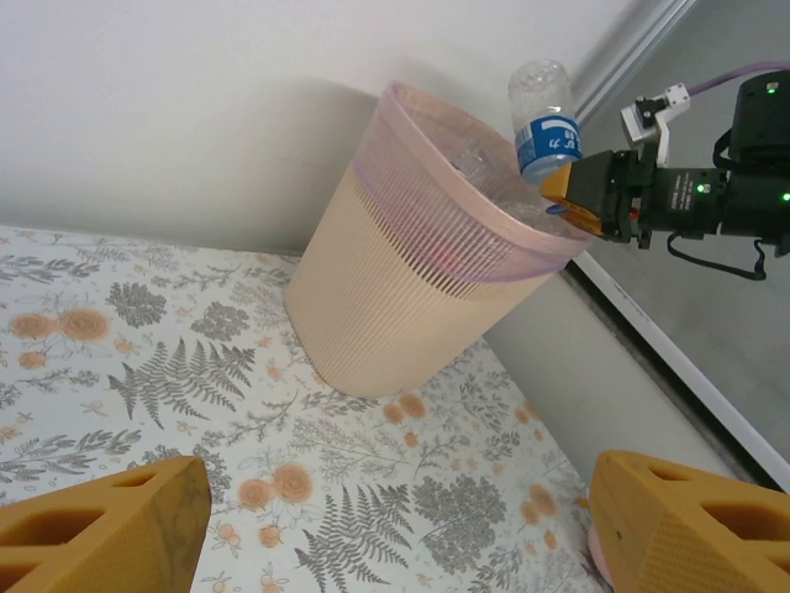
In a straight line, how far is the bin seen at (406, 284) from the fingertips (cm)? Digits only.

38.2

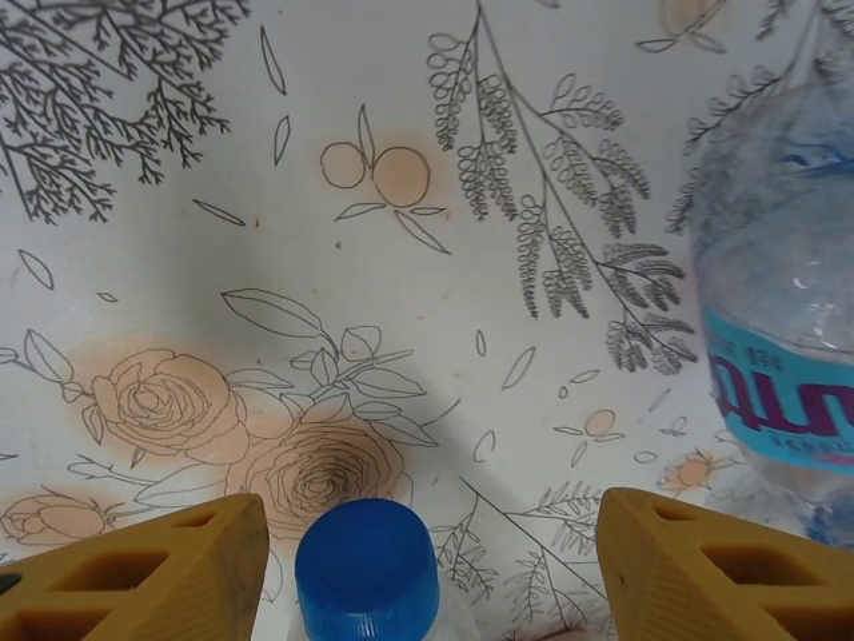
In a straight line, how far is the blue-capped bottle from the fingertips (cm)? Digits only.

2.3

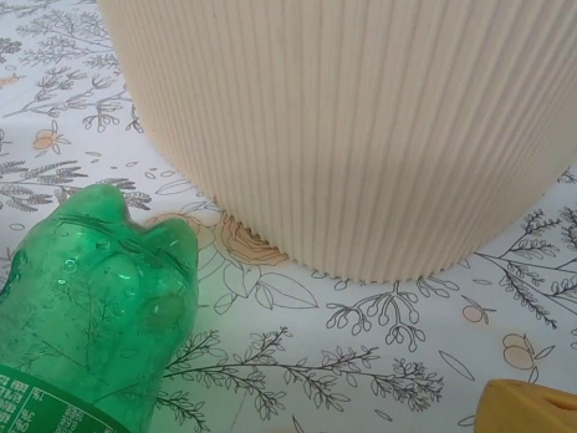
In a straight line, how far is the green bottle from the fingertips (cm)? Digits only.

4.9

